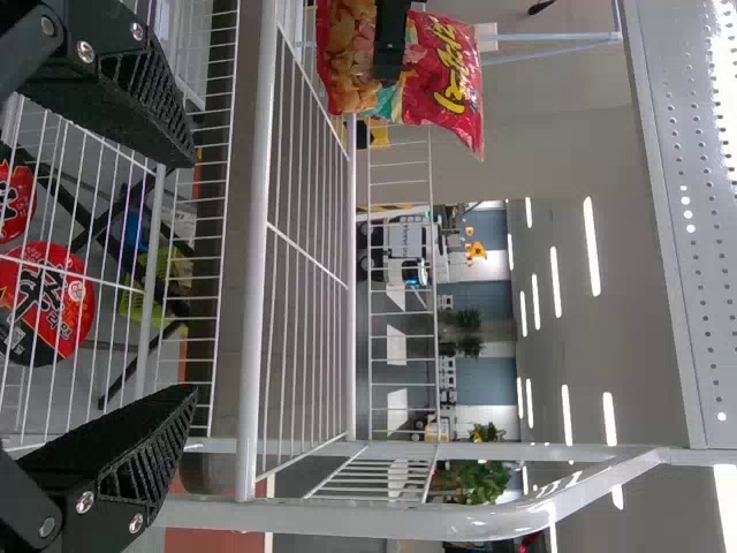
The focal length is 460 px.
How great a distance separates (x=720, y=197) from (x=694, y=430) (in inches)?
9.76

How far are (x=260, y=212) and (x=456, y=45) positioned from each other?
13.35 inches

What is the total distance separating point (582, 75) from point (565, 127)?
0.588ft

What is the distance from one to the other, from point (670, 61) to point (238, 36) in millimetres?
587

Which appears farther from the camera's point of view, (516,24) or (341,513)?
(516,24)

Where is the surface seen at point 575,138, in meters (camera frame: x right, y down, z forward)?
(0.776, -0.522, 1.739)

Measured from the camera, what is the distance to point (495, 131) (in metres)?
1.68

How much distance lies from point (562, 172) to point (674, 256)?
1.69m

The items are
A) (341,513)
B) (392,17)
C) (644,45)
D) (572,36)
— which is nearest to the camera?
(341,513)

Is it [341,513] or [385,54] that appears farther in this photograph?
[385,54]

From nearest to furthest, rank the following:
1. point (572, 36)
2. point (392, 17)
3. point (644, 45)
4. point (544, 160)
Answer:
point (392, 17), point (644, 45), point (572, 36), point (544, 160)

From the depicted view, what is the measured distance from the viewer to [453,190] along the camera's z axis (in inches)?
88.20

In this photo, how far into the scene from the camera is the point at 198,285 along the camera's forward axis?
591mm

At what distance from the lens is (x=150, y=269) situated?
0.59m

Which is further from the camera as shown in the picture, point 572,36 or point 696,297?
point 572,36

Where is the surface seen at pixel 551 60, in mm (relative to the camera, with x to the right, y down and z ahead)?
(640, -773, 1627)

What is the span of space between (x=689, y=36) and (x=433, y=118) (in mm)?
325

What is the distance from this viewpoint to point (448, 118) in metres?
0.50

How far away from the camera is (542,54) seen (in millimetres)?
1477

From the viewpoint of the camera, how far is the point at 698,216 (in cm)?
48.5

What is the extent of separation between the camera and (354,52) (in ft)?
1.48

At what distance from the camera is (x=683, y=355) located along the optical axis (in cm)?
45.9

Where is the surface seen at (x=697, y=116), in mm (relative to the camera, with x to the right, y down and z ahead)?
(366, -178, 508)
